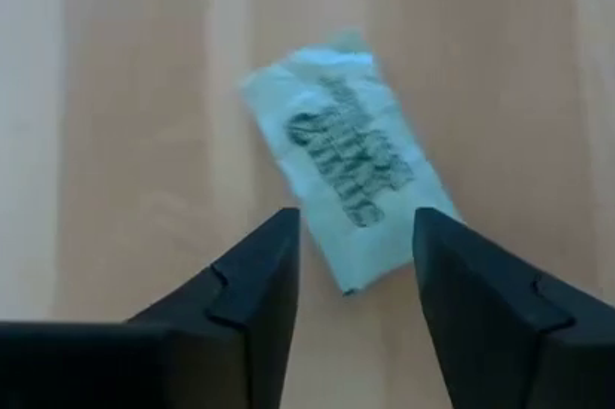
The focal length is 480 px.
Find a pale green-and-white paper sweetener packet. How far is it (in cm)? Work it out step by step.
Position in the image: (319, 97)
Edges: (294, 53), (406, 263)
Size in the image = √((406 - 294)² + (263 - 53)²) = 238 px
Actual size ≈ 6.1 cm
Depth = focal length · actual size / size in the image = 480 · 6.1 / 238 = 12.3 cm
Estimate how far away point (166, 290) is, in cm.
13.0
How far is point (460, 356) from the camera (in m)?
0.079
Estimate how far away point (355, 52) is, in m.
0.125
